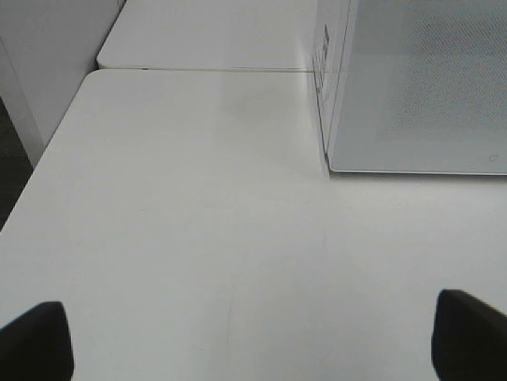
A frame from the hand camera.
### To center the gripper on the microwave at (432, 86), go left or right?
right

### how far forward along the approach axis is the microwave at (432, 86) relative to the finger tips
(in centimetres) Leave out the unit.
35.1

